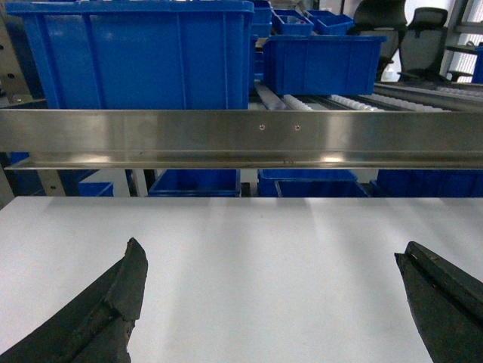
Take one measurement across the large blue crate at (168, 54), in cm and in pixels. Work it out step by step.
True size ≈ 33.0 cm
Edge pixels: (33, 54), (248, 54)
Apparent size = 248 − 33 = 215 px
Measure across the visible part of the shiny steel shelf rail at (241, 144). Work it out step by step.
True size ≈ 9.8 cm
Edge pixels: (241, 110), (241, 167)
Apparent size = 167 − 110 = 57 px
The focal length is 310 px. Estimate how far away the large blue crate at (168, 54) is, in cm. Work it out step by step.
Distance = focal length × true size / apparent size = 310 × 33.0 / 215 = 47.6 cm
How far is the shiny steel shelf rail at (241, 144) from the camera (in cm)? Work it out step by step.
Distance = focal length × true size / apparent size = 310 × 9.8 / 57 = 53.3 cm
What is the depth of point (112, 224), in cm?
52.5
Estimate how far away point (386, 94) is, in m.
1.032
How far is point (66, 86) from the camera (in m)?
0.481
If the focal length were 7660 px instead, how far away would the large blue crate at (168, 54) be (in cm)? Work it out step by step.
Distance = focal length × true size / apparent size = 7660 × 33.0 / 215 = 1175.7 cm
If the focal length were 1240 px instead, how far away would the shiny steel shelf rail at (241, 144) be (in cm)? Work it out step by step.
Distance = focal length × true size / apparent size = 1240 × 9.8 / 57 = 213.2 cm
